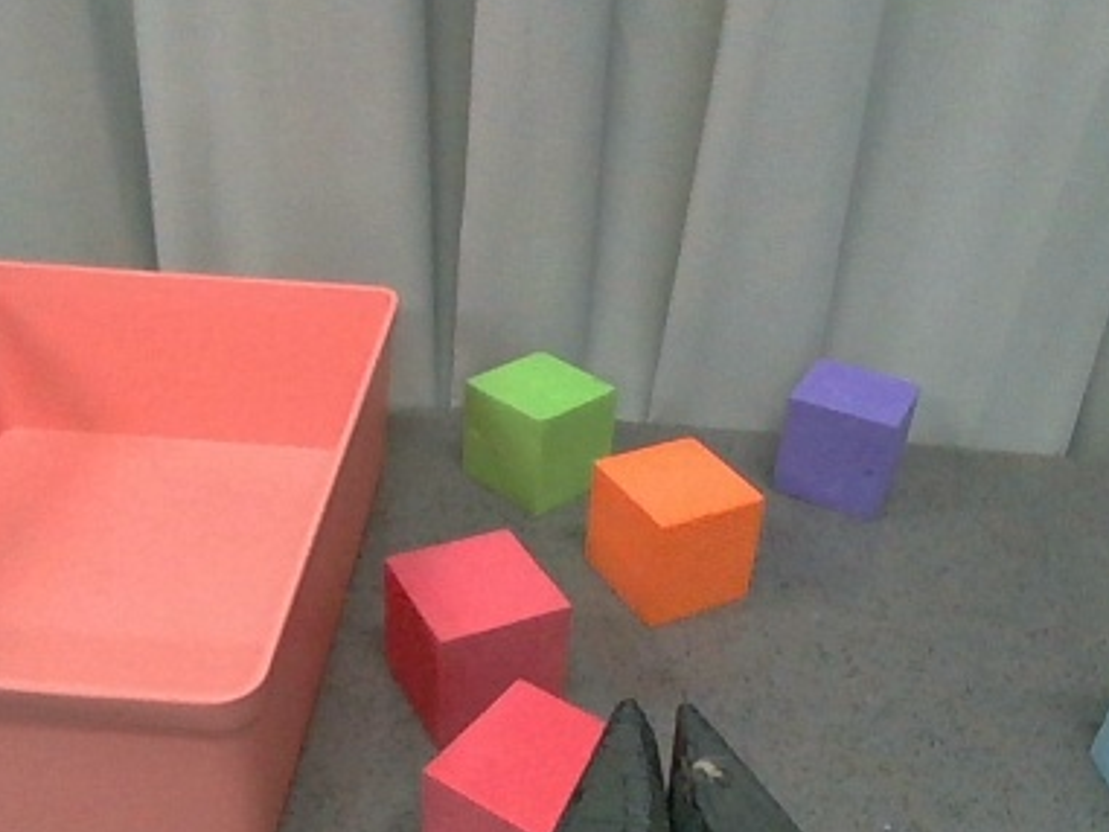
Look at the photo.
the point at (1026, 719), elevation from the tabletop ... 0.0 cm
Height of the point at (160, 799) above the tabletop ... 5.4 cm
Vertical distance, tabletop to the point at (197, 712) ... 10.1 cm
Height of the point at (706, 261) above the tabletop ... 11.4 cm
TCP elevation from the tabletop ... 28.0 cm
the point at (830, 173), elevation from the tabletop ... 16.8 cm
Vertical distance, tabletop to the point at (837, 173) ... 16.8 cm
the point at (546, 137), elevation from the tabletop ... 17.7 cm
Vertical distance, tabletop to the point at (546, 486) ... 1.8 cm
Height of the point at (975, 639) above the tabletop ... 0.0 cm
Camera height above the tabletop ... 35.1 cm
